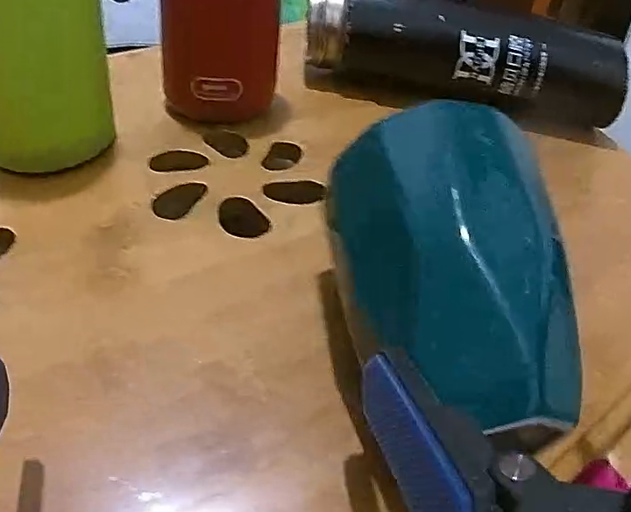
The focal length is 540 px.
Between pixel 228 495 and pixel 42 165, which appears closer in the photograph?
pixel 228 495

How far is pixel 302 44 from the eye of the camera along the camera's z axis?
35.2cm

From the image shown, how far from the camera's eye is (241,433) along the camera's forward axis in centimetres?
14.9

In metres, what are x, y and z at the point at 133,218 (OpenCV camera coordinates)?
(-0.072, -0.015, 0.206)

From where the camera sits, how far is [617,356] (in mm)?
191

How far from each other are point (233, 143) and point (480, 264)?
0.167 m

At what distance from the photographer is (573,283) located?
0.218 metres

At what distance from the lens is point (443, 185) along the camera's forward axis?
133 millimetres

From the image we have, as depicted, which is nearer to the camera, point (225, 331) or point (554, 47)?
point (225, 331)

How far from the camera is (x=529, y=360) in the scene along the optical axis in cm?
11.1

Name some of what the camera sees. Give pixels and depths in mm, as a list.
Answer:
- black thermos (468,57): 283 mm
- red flask (223,0): 217 mm
- teal cup (459,263): 123 mm

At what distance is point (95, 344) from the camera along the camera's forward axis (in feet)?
0.528

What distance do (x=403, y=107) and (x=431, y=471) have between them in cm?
25.2

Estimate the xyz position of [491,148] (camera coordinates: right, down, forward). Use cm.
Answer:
(4.9, -2.8, 14.0)

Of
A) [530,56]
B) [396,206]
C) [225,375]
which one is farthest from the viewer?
[530,56]

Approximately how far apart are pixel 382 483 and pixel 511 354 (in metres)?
0.058

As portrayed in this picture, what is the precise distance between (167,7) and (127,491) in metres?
0.203

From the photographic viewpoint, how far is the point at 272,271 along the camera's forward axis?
0.196 m
